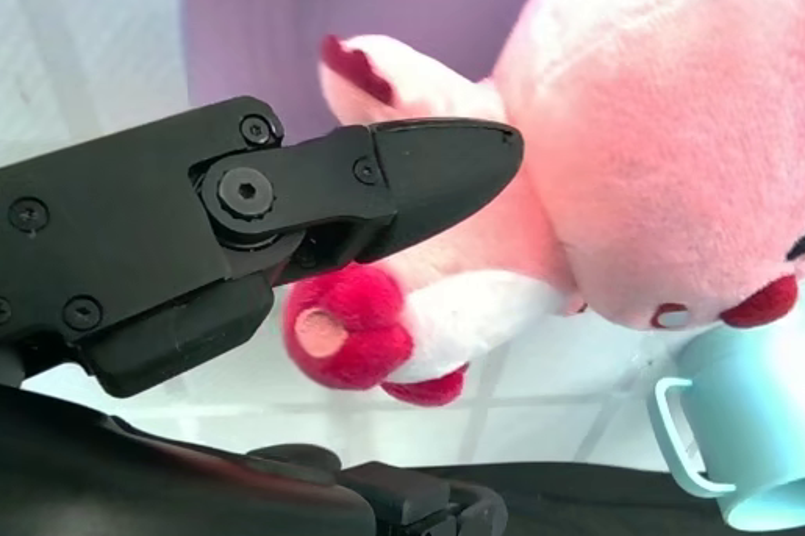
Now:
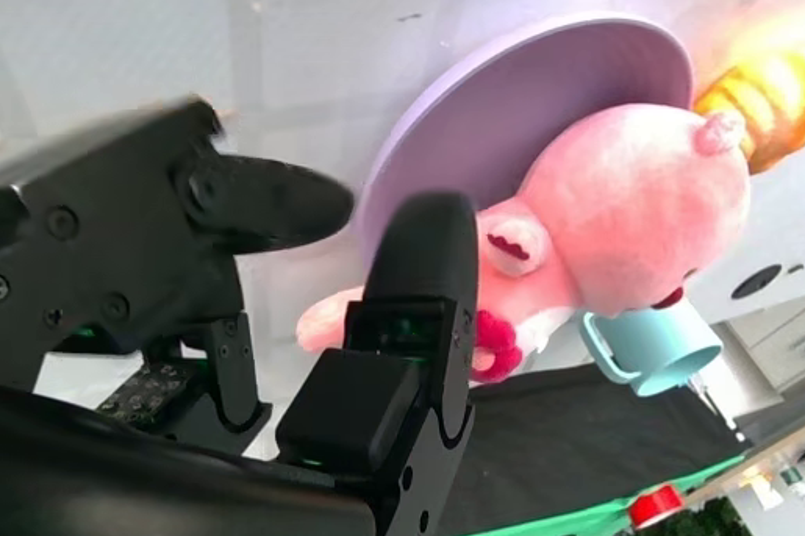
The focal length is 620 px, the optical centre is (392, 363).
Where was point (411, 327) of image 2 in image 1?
moved
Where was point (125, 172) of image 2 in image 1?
on the gripper
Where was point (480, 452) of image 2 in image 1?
out of view
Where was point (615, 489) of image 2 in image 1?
out of view
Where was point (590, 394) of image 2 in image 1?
[701, 527]
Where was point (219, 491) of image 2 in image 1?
on the gripper
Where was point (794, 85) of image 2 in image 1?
out of view
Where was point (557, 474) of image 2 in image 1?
out of view
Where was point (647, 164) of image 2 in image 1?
out of view
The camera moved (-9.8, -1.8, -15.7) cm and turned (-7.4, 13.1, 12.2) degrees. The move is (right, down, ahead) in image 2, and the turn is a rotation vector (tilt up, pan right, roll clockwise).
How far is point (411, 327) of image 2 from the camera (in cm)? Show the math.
In image 1: it moved, so can't triangulate
Estimated depth ≈ 13.1 cm
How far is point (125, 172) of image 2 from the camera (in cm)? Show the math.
In image 1: it moves with the camera, so can't triangulate
Estimated depth ≈ 8.0 cm
